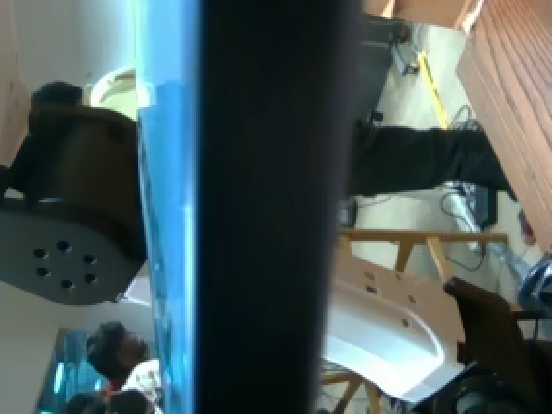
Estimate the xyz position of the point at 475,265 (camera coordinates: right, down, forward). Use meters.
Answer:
(0.697, 0.206, 2.287)

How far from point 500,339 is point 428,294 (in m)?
0.053

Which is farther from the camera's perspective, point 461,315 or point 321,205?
point 461,315

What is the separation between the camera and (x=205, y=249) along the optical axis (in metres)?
0.044

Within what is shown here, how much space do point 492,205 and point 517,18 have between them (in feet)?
5.325

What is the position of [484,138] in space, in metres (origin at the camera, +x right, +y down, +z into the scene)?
(0.557, -0.182, 1.749)

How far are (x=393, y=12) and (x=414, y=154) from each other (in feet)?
2.988

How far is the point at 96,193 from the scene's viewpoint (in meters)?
0.295

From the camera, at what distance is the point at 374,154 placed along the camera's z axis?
65.09 inches

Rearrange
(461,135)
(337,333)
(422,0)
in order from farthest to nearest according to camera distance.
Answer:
(461,135), (422,0), (337,333)

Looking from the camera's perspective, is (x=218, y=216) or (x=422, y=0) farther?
(x=422, y=0)

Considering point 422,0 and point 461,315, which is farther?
point 422,0

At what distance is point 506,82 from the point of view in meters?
0.690

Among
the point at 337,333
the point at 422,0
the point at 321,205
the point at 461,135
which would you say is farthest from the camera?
the point at 461,135

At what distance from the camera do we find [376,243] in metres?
2.254

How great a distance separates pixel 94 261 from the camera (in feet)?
0.973

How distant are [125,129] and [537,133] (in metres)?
0.426

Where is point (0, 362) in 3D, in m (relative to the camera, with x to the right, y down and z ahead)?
(-1.674, 0.947, 3.694)

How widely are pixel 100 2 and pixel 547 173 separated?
9.008ft

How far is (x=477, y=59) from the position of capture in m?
0.769

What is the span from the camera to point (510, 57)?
0.689 metres

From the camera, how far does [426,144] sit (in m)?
1.699

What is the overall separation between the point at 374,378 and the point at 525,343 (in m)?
0.109
